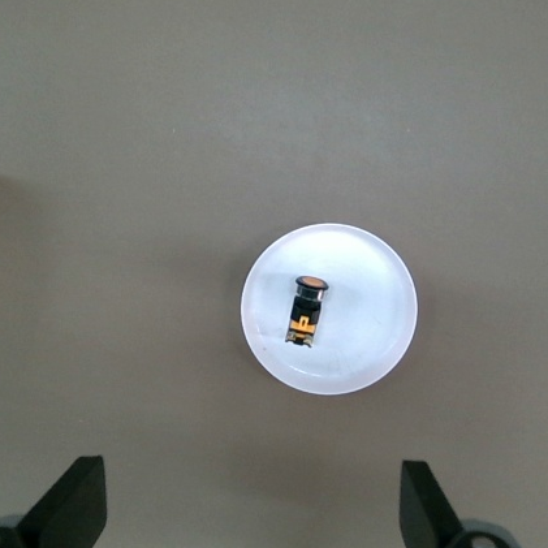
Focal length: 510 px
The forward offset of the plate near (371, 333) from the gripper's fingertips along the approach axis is 382mm.
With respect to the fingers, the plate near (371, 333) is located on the right.
